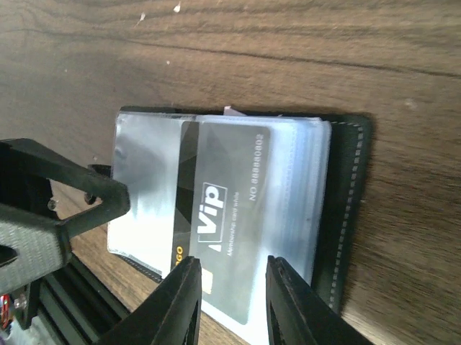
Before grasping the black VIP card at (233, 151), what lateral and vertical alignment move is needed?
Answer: 0 millimeters to the left; 27 millimeters up
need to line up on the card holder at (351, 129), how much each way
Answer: 43 millimeters to the right; 43 millimeters up
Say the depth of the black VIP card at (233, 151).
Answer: 124 millimeters
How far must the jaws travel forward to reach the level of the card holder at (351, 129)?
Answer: 28 millimeters
